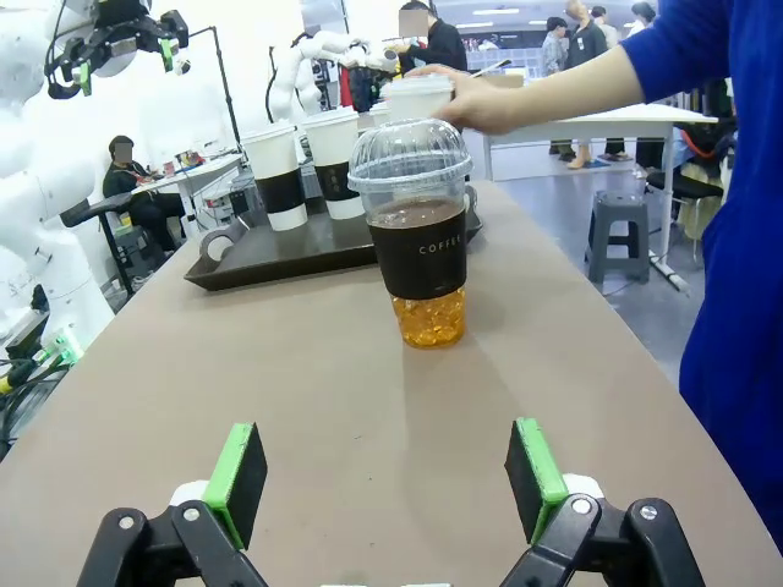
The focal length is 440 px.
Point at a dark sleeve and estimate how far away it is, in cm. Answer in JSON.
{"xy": [680, 54], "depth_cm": 35.2}
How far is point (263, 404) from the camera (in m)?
0.333
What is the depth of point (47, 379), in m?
0.637
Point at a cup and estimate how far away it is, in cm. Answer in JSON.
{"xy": [270, 149], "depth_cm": 62.6}
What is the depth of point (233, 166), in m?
2.233
